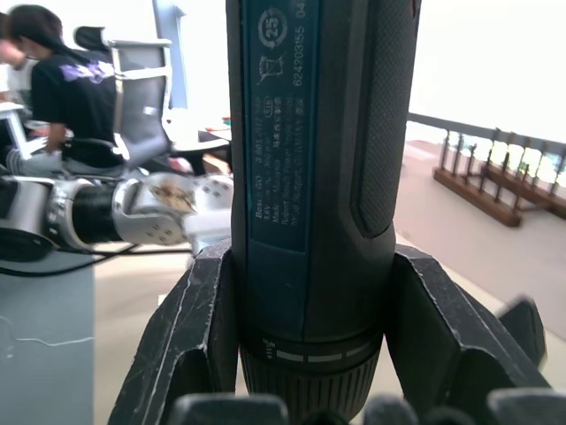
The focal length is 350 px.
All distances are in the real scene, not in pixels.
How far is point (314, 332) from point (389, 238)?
1.00 inches

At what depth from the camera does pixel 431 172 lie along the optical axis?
0.717m

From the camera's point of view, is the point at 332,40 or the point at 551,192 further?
the point at 551,192

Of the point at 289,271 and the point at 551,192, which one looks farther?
the point at 551,192

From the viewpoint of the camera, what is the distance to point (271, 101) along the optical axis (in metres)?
0.061

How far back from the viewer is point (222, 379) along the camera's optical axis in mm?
63

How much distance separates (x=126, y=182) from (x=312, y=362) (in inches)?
12.18

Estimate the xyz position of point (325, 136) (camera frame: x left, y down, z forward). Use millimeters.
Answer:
(-7, -12, 60)

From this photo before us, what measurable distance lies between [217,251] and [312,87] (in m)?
0.044

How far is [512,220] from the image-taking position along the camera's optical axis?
50.2 centimetres

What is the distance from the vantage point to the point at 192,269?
76 millimetres

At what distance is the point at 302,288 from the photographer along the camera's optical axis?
0.070 metres

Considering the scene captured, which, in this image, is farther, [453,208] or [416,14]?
[453,208]

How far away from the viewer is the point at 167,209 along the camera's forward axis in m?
0.329

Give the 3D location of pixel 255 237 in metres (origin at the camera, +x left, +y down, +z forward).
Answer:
(0.006, 0.006, 0.070)

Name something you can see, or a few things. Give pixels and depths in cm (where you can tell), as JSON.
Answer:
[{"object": "screwdriver handle", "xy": [317, 176], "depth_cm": 6.2}, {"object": "seated person", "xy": [63, 89]}]

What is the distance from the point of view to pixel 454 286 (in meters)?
0.069

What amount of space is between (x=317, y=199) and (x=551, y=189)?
66.3 cm
